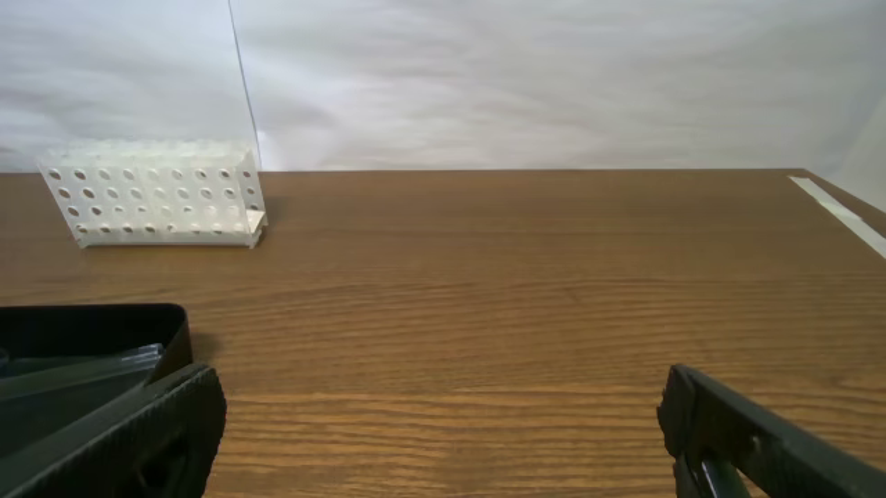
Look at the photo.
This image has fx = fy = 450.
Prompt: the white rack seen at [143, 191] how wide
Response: 101 millimeters

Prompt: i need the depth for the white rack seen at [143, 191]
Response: 426 millimeters

